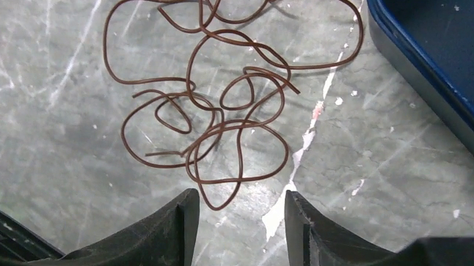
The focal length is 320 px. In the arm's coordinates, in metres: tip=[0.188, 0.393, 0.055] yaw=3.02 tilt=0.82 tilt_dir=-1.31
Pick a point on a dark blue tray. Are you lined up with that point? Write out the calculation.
Dark blue tray: pixel (445, 27)
Going straight down, the gripper lands at: (272, 182)
Error right in the image ≈ 0.085 m
Error up in the image ≈ 0.080 m
Image right, in the arm's axes = (cos(yaw), sin(yaw)) = (cos(3.02), sin(3.02)) = (-0.993, 0.121)
Image up, in the arm's axes = (-sin(yaw), cos(yaw)) = (-0.121, -0.993)
Move = error right * image right + error up * image up = 0.085 * (-0.993, 0.121) + 0.080 * (-0.121, -0.993) = (-0.094, -0.069) m
Target = tip + move = (0.188, 0.393) + (-0.094, -0.069) = (0.094, 0.324) m
Length of the move = sqrt((-0.094)^2 + (-0.069)^2) = 0.117 m
Lined up (within 0.02 m)? 0.117 >= 0.02, so no
